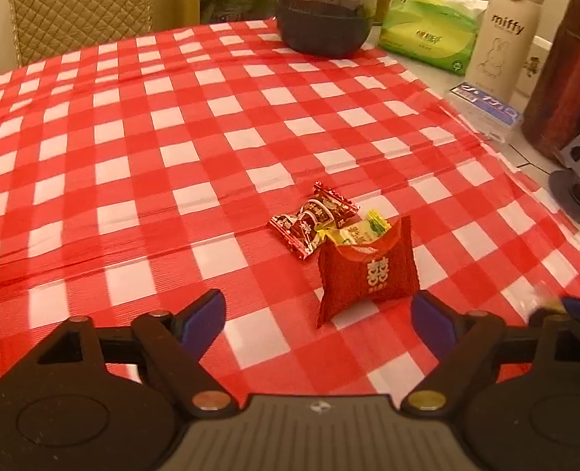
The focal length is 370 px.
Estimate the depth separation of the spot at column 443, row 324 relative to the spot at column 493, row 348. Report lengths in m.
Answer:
Approx. 0.029 m.
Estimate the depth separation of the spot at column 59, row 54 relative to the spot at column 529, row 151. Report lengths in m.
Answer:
Approx. 0.473 m.
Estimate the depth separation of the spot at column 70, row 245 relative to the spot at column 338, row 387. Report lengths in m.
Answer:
Approx. 0.037 m.
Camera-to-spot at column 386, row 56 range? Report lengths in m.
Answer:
Approx. 0.437 m.
